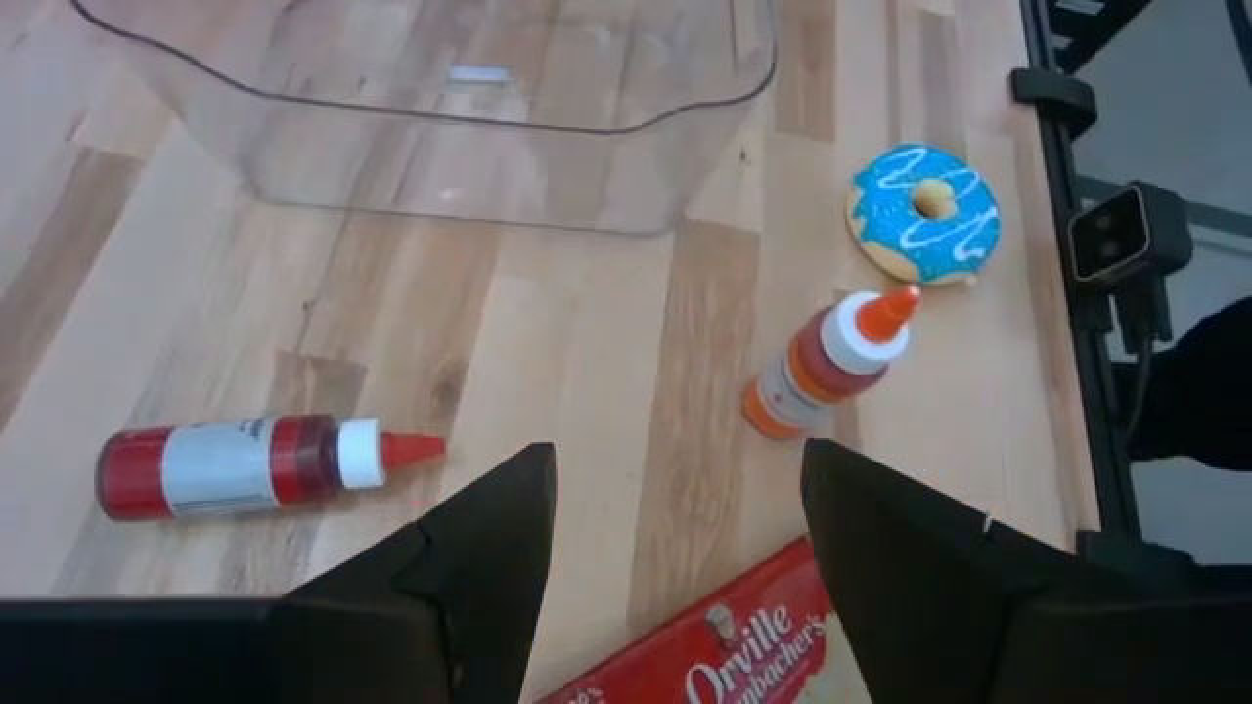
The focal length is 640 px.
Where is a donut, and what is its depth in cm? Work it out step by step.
Pixel: (924, 214)
Endpoints: (863, 171), (985, 262)
Size in pixels = √((985 - 863)² + (262 - 171)²) = 152 px
Actual size ≈ 8.0 cm
Distance from the camera = focal length · actual size / size in pixels = 640 · 8.0 / 152 = 33.7 cm
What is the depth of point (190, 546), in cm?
25.1
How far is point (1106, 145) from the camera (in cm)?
167.5
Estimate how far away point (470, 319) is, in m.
0.305
